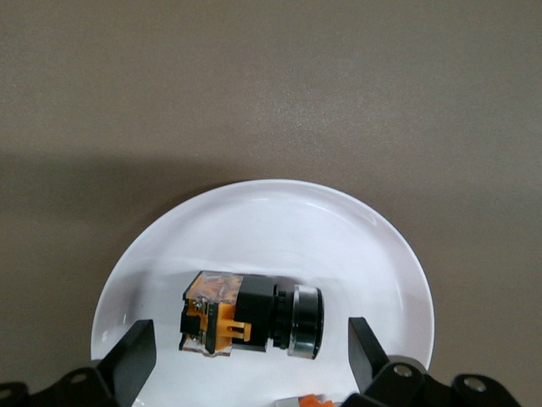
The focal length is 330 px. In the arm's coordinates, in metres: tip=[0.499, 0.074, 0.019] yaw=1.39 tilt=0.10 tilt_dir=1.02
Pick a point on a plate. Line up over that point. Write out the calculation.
Plate: at (301, 232)
Where the gripper would land: (251, 324)
Offset right in the picture: about 0.030 m
Offset up in the picture: about 0.041 m
Picture right, in the arm's axes = (cos(yaw), sin(yaw)) = (cos(1.39), sin(1.39)) = (0.180, 0.984)
Picture up, in the arm's axes = (-sin(yaw), cos(yaw)) = (-0.984, 0.180)
Move = offset right * picture right + offset up * picture up = 0.030 * (0.180, 0.984) + 0.041 * (-0.984, 0.180) = (-0.035, 0.037) m
New position = tip + move = (0.499, 0.074) + (-0.035, 0.037) = (0.464, 0.111) m
Distance to move = sqrt((-0.035)^2 + 0.037^2) = 0.051 m
Lined up before moving (within 0.02 m)? 0.051 >= 0.02, so no
